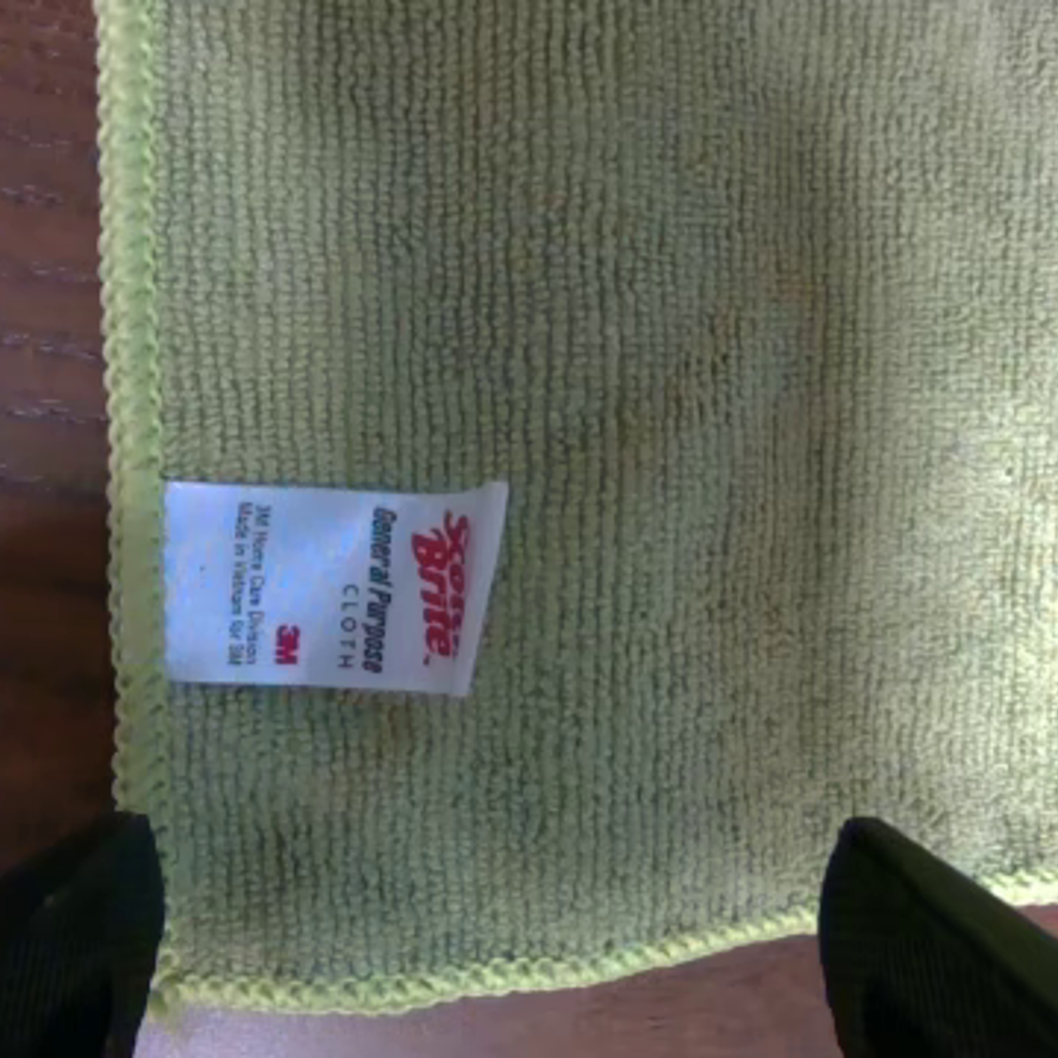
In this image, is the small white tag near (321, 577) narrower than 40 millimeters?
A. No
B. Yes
B
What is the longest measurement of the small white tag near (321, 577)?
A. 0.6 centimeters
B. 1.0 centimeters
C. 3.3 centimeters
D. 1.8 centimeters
C
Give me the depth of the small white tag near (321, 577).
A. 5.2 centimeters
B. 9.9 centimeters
B
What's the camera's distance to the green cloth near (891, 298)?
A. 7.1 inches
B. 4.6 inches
B
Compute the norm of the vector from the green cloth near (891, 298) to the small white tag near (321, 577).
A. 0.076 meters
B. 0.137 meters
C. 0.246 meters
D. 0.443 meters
A
